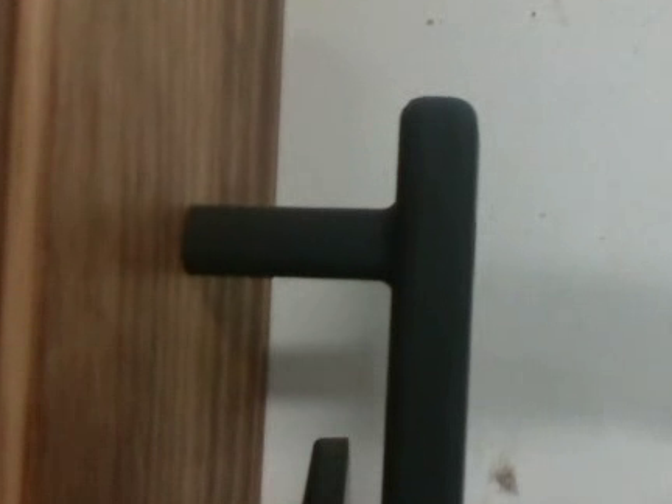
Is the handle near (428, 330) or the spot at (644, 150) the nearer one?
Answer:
That's the handle near (428, 330).
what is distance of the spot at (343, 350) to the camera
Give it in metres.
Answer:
0.247 metres.
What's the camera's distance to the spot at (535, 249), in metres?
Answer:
The depth is 0.239 metres.
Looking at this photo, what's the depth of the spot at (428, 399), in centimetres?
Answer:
About 16.7 centimetres.
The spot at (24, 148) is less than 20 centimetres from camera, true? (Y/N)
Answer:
Y
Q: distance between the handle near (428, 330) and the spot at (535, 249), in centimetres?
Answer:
approx 8.0 centimetres
